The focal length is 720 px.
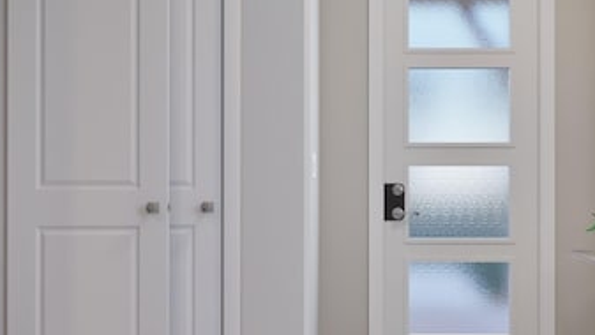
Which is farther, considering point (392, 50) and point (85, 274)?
point (392, 50)

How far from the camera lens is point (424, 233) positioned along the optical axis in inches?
153

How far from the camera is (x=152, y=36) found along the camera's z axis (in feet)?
10.9

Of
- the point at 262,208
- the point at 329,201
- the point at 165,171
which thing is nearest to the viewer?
the point at 262,208

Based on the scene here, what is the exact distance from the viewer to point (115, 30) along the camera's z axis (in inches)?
132

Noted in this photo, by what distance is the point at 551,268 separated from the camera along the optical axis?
12.3ft

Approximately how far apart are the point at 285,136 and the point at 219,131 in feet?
3.81

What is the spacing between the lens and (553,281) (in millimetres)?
3759

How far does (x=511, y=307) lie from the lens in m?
3.81

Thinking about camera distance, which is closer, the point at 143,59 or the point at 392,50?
the point at 143,59

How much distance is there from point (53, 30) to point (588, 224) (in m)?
2.84

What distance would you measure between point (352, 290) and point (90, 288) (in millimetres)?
1354

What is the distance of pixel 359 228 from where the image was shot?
3.90 metres

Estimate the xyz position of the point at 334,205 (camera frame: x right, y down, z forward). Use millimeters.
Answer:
(206, 208, 3910)

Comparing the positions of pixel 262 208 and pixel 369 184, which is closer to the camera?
pixel 262 208

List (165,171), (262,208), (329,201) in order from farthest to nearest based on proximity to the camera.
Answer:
(329,201), (165,171), (262,208)

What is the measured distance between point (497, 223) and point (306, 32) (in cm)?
201

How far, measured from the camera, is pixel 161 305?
3.30m

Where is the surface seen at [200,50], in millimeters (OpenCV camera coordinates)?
(-441, -541, 3390)

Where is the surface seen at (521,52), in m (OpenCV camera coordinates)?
(1.23, -0.64, 3.85)

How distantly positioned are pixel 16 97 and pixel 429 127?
2.05 m

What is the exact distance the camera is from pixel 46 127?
3.35m

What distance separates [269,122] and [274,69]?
167mm
